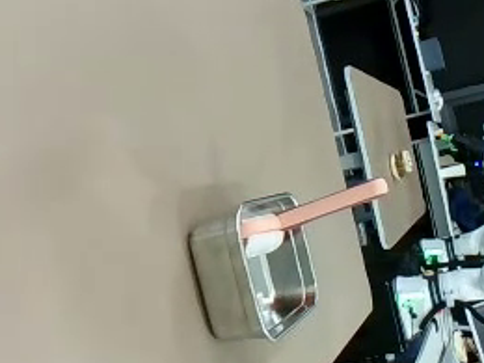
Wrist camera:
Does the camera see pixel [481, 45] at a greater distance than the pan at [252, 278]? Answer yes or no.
yes
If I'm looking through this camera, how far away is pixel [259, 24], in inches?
37in
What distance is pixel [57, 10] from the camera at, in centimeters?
49cm
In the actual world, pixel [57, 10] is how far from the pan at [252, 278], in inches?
11in
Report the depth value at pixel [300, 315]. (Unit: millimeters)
660mm
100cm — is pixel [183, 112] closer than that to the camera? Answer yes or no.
yes
